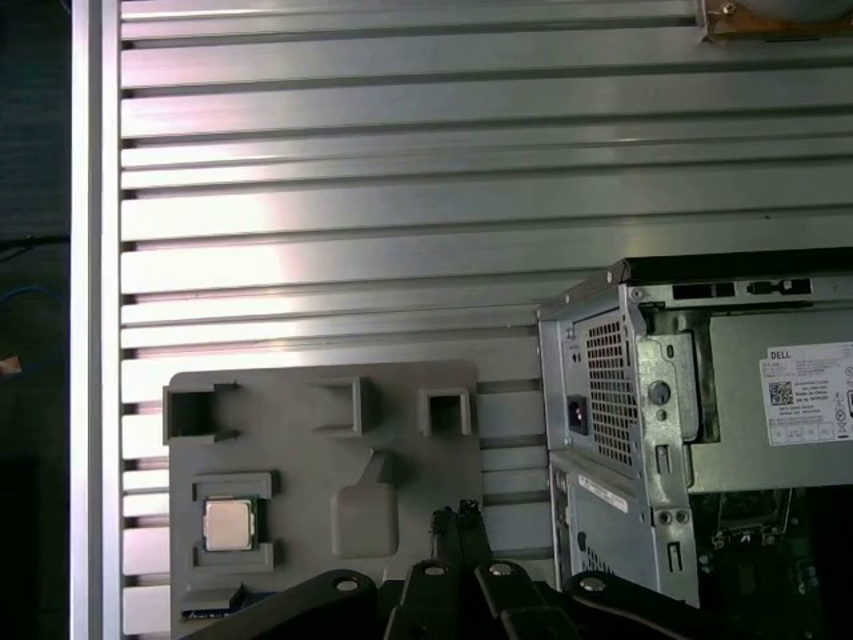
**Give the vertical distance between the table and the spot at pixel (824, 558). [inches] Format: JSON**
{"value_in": 0.6}

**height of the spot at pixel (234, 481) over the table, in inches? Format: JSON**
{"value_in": 0.6}

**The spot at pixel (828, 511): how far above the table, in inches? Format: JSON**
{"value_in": 0.7}

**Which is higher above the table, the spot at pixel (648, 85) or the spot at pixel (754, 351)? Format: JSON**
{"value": "spot at pixel (754, 351)"}

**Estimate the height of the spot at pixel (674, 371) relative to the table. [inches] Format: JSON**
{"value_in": 6.7}

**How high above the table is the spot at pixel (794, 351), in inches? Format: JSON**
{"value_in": 6.2}

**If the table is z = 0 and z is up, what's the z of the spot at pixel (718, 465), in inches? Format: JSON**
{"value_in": 6.2}

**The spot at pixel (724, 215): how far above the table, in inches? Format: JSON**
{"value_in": 0.0}

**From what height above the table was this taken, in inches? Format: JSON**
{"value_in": 15.2}

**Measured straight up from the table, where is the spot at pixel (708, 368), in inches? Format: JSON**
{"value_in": 6.7}

